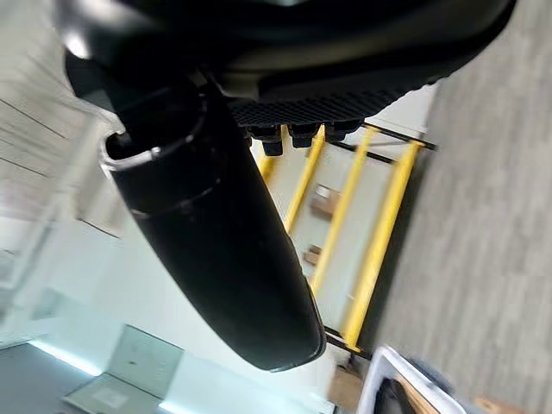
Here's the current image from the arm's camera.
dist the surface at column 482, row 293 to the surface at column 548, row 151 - 57 centimetres.
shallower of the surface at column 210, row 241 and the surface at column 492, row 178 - The surface at column 210, row 241.
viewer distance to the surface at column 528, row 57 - 122 centimetres.
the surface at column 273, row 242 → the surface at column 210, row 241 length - 2 centimetres.
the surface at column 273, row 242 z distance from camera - 8 centimetres.
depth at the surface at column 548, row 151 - 93 centimetres.
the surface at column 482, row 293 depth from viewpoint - 103 centimetres.
